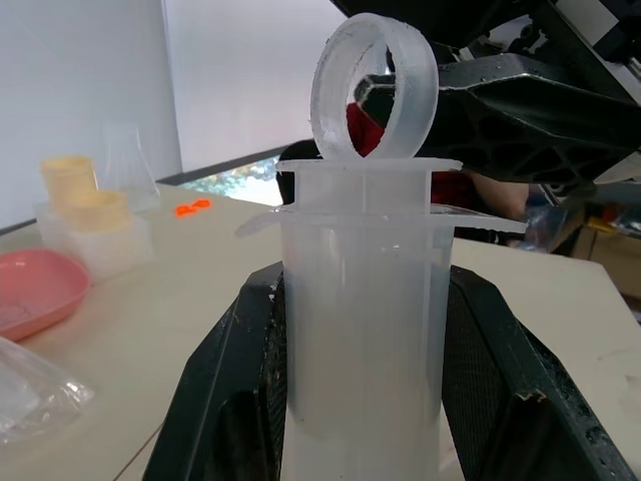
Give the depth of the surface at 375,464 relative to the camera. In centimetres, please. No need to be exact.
8 cm.

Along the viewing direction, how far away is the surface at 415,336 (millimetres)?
78 mm.

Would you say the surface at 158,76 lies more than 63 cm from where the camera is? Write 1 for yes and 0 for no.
1

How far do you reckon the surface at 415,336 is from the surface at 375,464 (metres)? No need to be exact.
0.03 m.

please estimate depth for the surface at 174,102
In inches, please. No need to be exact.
36 in.

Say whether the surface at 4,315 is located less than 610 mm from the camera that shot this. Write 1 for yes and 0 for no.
1

